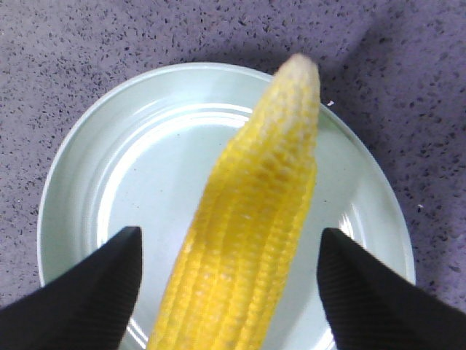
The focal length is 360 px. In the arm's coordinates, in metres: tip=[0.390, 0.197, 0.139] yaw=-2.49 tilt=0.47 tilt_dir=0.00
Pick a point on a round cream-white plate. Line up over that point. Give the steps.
Round cream-white plate: at (133, 163)
Where the gripper would land: (251, 237)
Offset right in the picture: about -0.083 m
Offset up in the picture: about 0.021 m
Picture right, in the arm's axes = (cos(yaw), sin(yaw)) = (cos(-2.49), sin(-2.49)) = (-0.795, -0.606)
Picture up, in the arm's axes = (-sin(yaw), cos(yaw)) = (0.606, -0.795)
Move = offset right * picture right + offset up * picture up = -0.083 * (-0.795, -0.606) + 0.021 * (0.606, -0.795) = (0.079, 0.034) m
Target = tip + move = (0.390, 0.197) + (0.079, 0.034) = (0.469, 0.231) m
Distance to move = sqrt(0.079^2 + 0.034^2) = 0.086 m
Lined up to begin with (within 0.02 m)? 0.086 >= 0.02, so no
